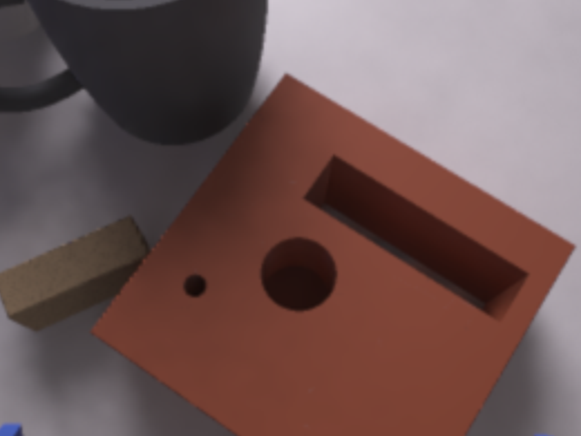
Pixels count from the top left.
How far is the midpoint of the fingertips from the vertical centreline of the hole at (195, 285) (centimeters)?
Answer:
6 cm
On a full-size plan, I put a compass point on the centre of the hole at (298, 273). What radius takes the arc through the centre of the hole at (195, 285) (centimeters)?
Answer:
3 cm
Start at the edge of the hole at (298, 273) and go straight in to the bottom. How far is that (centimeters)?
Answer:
4 cm
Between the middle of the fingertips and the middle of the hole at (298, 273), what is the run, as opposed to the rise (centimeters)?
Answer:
6 cm
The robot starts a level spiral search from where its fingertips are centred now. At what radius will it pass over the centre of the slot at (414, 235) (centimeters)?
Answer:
8 cm
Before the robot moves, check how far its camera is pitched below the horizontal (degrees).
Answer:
70°
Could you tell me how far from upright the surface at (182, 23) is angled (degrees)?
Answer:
0°
